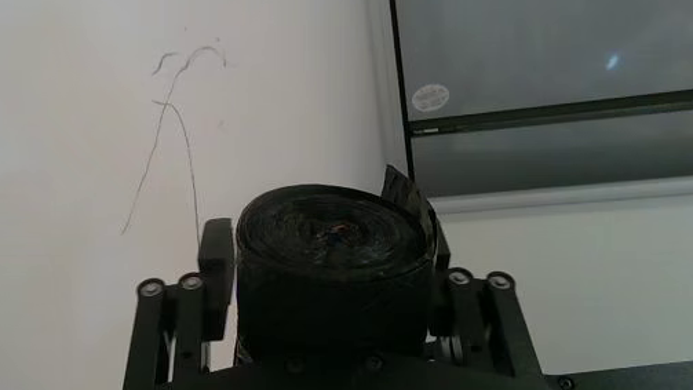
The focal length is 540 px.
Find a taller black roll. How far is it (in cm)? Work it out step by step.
Pixel: (335, 259)
Opposite edges: (238, 273), (432, 268)
Apparent size = sqrt((432 - 238)^2 + (273 - 268)^2) = 194 px
Actual size: about 5.1 cm
Depth = focal length * actual size / apparent size = 540 * 5.1 / 194 = 14.2 cm
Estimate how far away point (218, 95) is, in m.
0.409
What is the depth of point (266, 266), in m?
0.139
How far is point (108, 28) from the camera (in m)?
0.291
